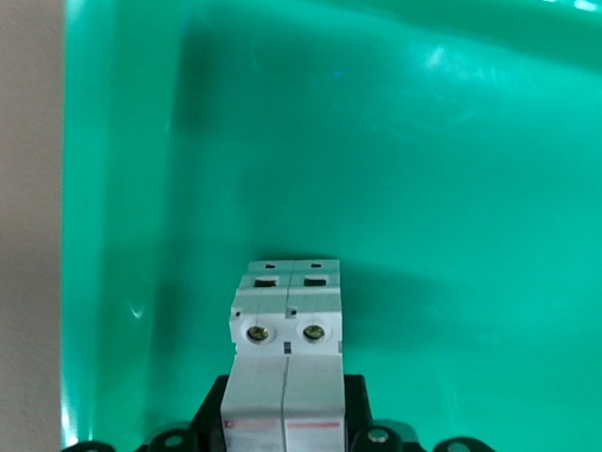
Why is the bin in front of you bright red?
The bin isn't red; it's green.
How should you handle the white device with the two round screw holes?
Hold it firmly by its sides without squeezing too hard, so that the plastic casing isn't cracked.
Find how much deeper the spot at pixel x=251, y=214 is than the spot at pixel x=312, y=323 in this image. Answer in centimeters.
3.1 cm
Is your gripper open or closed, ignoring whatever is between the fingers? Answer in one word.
Open
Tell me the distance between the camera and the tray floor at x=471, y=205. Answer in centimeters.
17.0 cm
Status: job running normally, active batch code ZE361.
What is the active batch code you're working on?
The active batch code is ZE361.
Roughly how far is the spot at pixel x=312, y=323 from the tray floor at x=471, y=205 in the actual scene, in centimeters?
7.5 cm
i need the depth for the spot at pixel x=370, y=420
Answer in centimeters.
12.6 cm
